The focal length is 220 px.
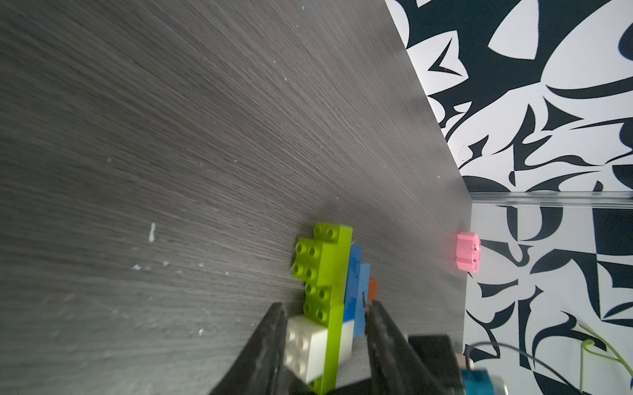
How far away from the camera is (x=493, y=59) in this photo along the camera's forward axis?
1.331 feet

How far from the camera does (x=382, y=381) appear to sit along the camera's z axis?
7.6cm

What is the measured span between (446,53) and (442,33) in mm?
39

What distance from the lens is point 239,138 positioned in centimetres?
16.2

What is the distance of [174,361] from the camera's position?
5.13 inches

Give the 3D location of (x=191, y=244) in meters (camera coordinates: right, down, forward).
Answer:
(-0.082, 0.032, 0.138)

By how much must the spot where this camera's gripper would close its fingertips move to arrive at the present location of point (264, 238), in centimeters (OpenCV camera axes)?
(-4.6, -1.4, 8.1)

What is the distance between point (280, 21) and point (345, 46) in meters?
0.10

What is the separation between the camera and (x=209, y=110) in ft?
0.48

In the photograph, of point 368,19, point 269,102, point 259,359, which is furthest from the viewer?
point 368,19

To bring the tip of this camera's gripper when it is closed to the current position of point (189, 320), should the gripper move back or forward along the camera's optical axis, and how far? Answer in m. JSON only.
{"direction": "forward", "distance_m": 0.041}

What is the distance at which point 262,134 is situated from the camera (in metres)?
0.18

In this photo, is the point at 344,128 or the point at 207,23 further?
the point at 344,128

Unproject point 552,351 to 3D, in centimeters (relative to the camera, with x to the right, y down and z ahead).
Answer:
(62.0, 41.1, 59.6)

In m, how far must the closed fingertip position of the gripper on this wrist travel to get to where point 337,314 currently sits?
0.10

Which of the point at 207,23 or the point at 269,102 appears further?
the point at 269,102

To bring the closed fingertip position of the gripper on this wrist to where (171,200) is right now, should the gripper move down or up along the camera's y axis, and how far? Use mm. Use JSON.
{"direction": "up", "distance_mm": 45}

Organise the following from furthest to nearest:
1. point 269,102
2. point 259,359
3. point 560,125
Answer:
point 560,125
point 269,102
point 259,359

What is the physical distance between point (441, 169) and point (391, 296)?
0.34 m

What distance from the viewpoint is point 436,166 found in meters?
0.50

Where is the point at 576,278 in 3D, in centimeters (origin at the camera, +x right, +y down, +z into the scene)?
(71.4, 23.5, 61.9)

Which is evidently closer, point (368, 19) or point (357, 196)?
point (357, 196)

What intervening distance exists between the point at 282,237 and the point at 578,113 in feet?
2.15

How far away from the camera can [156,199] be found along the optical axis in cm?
12.5

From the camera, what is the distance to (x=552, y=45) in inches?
14.33

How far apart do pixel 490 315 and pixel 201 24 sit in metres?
0.95

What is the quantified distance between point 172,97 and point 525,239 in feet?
3.19
